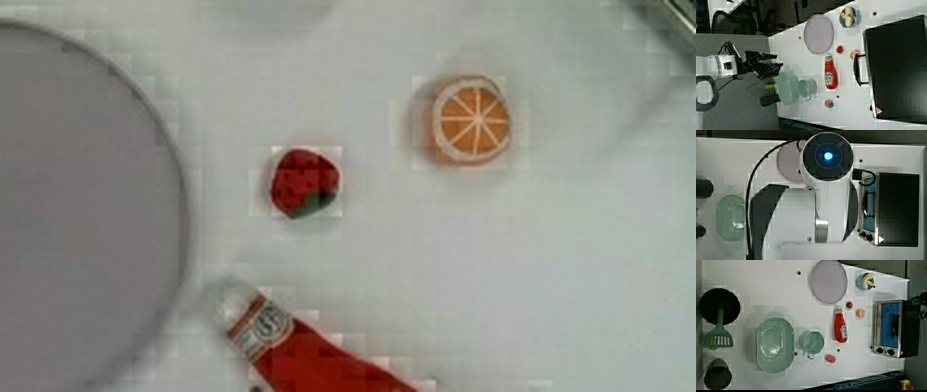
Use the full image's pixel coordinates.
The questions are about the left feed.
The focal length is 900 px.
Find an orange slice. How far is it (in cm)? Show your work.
Location: (470, 118)
Edge pixels: (471, 78), (471, 164)
Size in pixels = 164 − 78 = 86 px
Real size ≈ 5.7 cm
Distance = focal length × real size ÷ size in pixels = 900 × 5.7 ÷ 86 = 59.7 cm
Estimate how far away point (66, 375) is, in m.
0.573
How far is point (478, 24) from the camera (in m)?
0.585
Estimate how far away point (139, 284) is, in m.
0.575
